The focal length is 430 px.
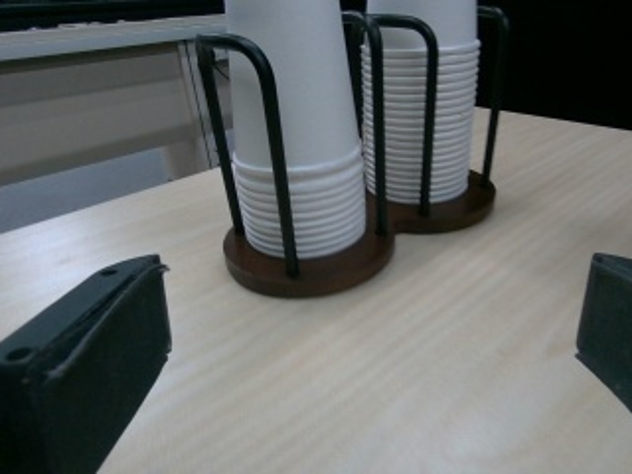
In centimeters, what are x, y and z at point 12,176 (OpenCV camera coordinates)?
(-94.7, -18.9, 138.8)

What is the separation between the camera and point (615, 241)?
248 mm

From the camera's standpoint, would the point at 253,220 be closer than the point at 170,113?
Yes

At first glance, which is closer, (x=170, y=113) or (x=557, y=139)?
(x=557, y=139)

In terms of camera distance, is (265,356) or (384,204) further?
(384,204)

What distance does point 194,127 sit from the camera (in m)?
1.611

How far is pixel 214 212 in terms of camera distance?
1.087 ft

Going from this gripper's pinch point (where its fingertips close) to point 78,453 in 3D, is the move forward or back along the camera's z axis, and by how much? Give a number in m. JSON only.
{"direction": "back", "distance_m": 0.050}

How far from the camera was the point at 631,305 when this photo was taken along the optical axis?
0.237 feet

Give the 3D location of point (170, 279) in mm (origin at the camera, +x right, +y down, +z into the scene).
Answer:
(-84, 25, 256)

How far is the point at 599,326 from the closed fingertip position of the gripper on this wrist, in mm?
52

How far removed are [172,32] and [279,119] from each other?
4.594ft

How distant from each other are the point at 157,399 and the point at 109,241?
0.160m

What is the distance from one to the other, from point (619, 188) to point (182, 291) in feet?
1.042

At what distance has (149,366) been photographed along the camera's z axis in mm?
83

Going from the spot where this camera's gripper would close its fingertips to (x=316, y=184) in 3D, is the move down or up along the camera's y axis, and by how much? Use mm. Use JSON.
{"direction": "up", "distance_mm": 34}

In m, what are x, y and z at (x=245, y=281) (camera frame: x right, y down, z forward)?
(-0.038, 0.024, 0.238)

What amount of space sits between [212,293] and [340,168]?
9.8cm

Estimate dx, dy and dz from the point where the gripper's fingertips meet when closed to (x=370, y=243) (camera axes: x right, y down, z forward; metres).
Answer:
(0.016, -0.003, 0.137)

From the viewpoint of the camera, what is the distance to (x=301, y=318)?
214 millimetres

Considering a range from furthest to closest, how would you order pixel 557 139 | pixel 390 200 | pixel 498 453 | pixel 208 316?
pixel 557 139, pixel 390 200, pixel 208 316, pixel 498 453

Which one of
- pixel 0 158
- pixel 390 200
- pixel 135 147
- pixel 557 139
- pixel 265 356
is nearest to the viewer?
pixel 265 356

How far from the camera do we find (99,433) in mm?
68

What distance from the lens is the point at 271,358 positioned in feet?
0.633

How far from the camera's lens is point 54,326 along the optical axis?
64 millimetres

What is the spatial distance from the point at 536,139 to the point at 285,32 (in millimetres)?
326

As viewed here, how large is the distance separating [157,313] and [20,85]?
1.546 metres
